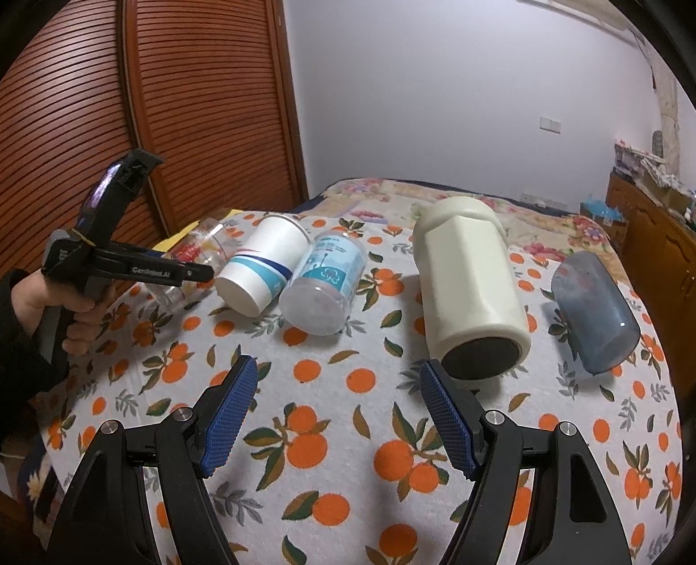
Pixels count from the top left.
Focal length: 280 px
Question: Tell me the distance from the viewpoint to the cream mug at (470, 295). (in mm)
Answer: Approx. 153 millimetres

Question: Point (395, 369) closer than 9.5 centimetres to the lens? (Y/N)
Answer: N

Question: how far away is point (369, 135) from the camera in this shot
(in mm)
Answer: Approx. 1907 millimetres

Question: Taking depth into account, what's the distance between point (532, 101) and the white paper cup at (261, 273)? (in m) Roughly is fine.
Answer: Approx. 2.11 metres

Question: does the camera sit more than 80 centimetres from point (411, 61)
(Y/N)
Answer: Y

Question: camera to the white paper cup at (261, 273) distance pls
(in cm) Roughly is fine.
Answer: Approx. 23 centimetres

